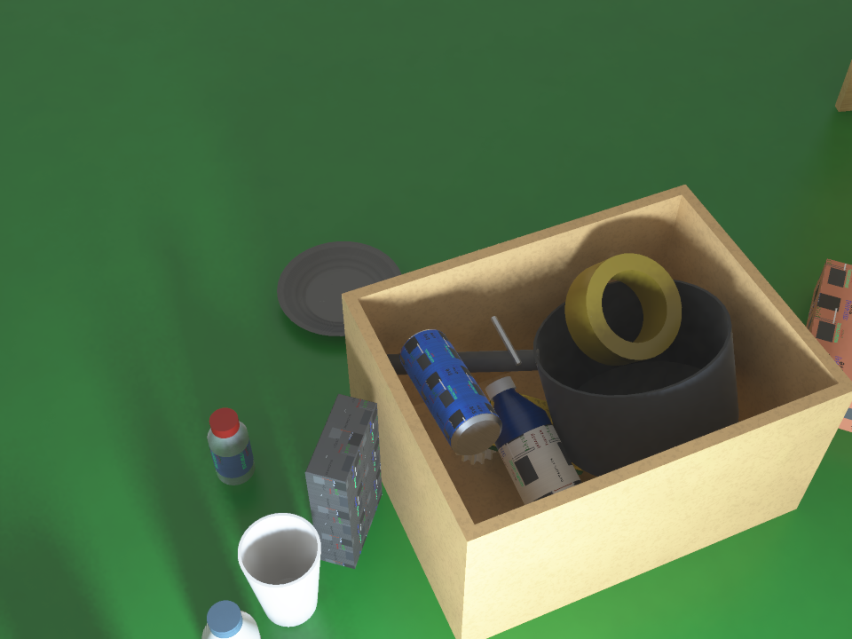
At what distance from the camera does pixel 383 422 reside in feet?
3.593

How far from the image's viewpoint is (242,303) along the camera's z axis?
4.512 ft

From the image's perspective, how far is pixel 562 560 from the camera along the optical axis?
1.029 meters

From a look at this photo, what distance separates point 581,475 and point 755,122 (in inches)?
26.58

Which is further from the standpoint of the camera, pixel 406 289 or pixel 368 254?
pixel 368 254

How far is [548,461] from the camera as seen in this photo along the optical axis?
3.619ft

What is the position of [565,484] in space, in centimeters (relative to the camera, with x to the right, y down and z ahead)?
(14.0, 16.5, 109.8)

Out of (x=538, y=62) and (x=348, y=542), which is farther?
(x=538, y=62)

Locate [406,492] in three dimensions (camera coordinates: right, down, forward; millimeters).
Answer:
(-19, 172, 1096)

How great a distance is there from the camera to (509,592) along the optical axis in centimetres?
103.4

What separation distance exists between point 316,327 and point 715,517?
20.31 inches

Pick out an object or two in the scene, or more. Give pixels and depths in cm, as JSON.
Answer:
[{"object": "pot", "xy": [632, 418], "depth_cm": 105.1}]

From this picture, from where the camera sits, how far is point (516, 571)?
1.005 meters

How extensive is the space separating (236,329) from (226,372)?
6.6 cm

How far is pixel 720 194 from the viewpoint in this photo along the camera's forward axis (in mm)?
1502

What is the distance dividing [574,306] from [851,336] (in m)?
0.365

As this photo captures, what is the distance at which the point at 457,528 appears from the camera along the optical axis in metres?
0.937

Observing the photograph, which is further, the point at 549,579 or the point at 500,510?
the point at 500,510
